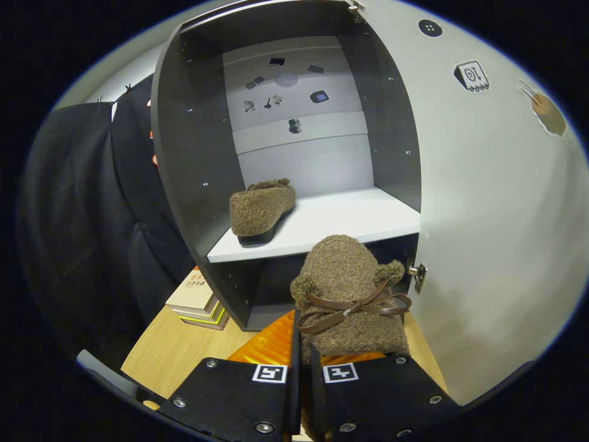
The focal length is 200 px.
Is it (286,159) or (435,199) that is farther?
(286,159)

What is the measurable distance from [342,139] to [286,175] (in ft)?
0.584

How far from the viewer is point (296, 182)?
508 millimetres

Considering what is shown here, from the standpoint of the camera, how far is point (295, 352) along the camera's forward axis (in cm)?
8.2

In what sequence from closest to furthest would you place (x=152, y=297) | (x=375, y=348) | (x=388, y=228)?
(x=375, y=348), (x=388, y=228), (x=152, y=297)

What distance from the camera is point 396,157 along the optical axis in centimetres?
32.1

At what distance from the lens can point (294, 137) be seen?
1.518ft

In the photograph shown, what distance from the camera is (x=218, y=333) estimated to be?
45.1 centimetres

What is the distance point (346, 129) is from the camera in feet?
1.456

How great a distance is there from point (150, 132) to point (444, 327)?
1203 millimetres

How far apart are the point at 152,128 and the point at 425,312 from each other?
500 millimetres

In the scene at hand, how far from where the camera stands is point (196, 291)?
49.4 cm

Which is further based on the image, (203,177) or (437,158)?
(203,177)

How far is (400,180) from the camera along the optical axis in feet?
1.090

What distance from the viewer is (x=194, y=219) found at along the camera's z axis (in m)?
0.269

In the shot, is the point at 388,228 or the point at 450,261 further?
the point at 388,228

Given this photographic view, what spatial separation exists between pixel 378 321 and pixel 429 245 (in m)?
0.195

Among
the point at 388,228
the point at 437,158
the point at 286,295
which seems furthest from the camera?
the point at 286,295

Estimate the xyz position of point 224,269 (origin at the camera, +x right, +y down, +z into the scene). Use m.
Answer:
(-0.123, 0.095, 0.329)

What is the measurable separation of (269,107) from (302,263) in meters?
0.486

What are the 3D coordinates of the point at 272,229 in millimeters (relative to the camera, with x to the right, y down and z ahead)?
(-33, 15, 290)

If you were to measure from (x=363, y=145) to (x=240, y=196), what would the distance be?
361 mm

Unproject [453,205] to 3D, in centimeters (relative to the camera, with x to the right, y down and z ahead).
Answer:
(17.0, -2.1, 16.6)
